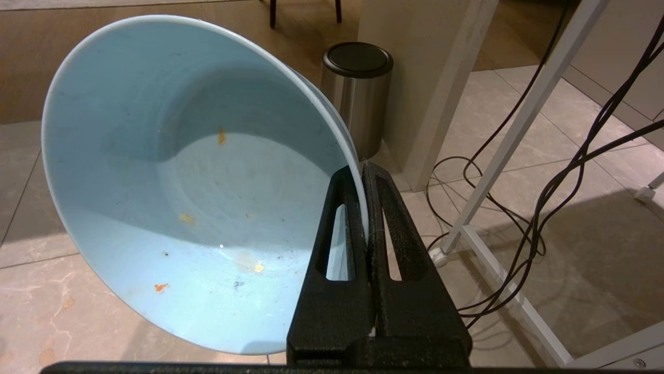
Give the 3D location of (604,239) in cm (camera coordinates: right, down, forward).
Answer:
(80.0, 14.8, 97.7)

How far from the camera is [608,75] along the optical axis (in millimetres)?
1395

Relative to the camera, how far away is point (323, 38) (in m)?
1.785

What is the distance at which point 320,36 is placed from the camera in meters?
1.793

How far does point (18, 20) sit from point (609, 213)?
2746mm

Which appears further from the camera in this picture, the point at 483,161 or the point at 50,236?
the point at 483,161

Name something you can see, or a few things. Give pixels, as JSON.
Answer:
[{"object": "dish", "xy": [180, 181]}]

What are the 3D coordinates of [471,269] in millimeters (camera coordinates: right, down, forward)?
(359, 210, 868)

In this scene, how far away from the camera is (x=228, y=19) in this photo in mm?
1854

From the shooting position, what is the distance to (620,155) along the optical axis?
123.3 centimetres

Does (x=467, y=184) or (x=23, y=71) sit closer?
(x=467, y=184)

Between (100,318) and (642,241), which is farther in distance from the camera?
(642,241)

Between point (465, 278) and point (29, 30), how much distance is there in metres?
2.249

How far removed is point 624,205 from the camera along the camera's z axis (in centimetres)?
107.2

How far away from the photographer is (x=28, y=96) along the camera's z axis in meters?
1.284

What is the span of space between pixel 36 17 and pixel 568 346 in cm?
264.1

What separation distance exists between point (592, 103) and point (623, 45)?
233mm

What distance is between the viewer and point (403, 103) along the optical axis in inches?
38.78
